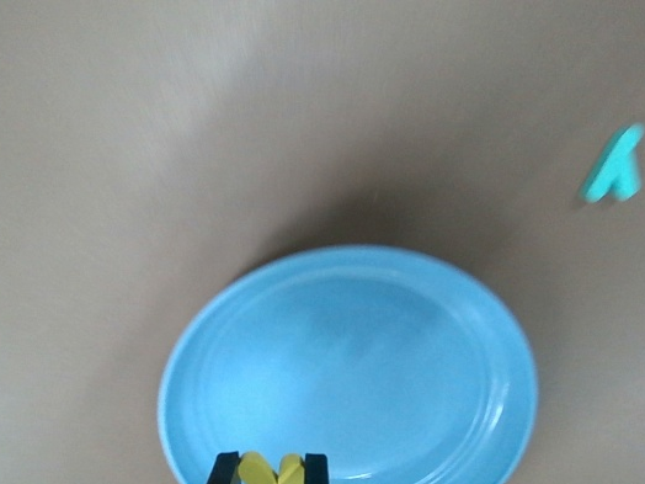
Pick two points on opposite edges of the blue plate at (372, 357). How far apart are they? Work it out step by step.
Actual span: about 19.1 cm
Edge pixels: (173, 351), (534, 416)
Span in the image = sqrt((534 - 173)^2 + (416 - 351)^2) = 367 px
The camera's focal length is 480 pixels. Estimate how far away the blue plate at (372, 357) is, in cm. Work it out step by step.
Distance from the camera = focal length * actual span / span in the image = 480 * 19.1 / 367 = 25.0 cm
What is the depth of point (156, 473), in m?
0.292
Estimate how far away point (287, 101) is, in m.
0.215
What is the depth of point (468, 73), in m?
0.212
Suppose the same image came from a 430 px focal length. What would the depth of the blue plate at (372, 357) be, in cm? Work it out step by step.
Distance from the camera = focal length * actual span / span in the image = 430 * 19.1 / 367 = 22.4 cm
